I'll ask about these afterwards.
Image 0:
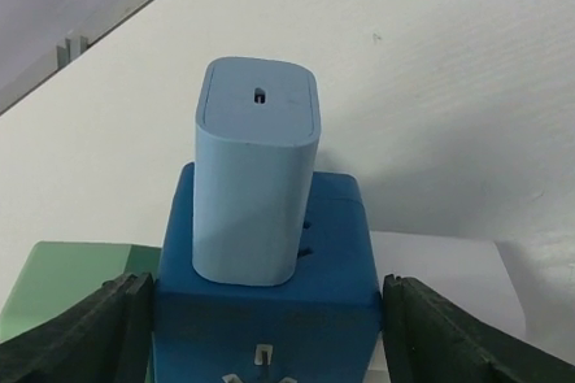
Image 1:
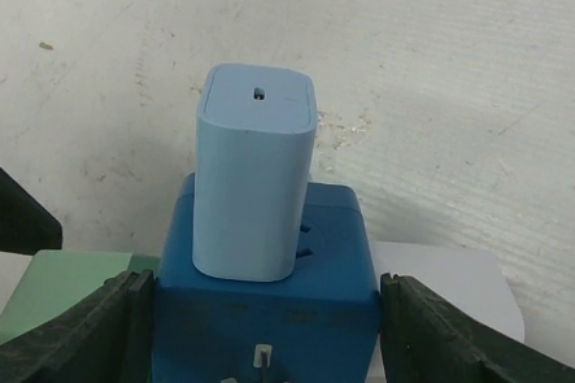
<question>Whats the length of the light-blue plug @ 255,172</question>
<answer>Roughly 0.054 meters</answer>
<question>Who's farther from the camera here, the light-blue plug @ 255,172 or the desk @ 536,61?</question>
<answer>The desk</answer>
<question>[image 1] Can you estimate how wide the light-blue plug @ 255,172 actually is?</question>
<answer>Roughly 0.026 meters</answer>
